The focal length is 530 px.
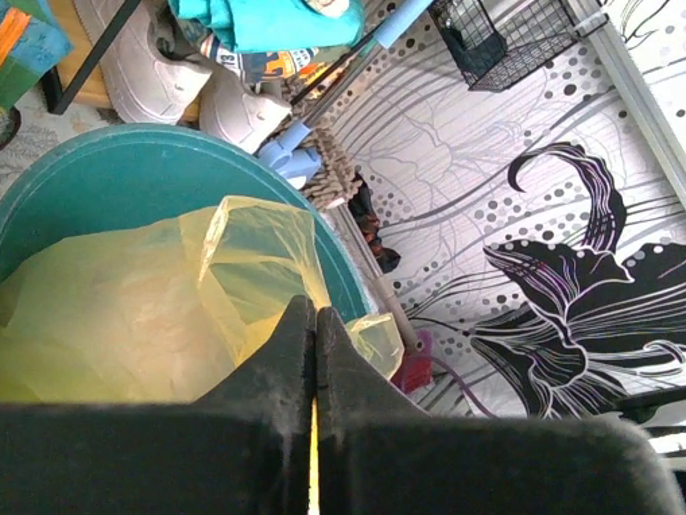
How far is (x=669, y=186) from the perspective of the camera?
2.290ft

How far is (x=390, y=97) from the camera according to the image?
905mm

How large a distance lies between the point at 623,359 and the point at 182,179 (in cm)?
70.1

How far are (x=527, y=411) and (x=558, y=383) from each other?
78 mm

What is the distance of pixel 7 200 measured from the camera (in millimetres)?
216

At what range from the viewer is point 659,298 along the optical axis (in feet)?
2.400

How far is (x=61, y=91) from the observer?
21.45 inches

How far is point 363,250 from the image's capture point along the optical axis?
0.805 m

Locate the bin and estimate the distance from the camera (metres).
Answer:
(92, 157), 0.273 metres

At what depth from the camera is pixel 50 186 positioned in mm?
256

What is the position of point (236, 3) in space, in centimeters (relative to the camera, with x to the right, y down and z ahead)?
(-9.2, -22.1, 44.9)

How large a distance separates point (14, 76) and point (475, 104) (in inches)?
24.56

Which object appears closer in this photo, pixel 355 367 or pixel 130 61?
pixel 355 367

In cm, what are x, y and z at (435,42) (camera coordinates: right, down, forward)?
(14.7, -34.2, 83.7)

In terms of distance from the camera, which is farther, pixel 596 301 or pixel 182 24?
pixel 596 301

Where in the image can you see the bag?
[119, 320]

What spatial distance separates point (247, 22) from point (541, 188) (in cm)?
51.7

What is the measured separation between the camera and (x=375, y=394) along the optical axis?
0.085 meters
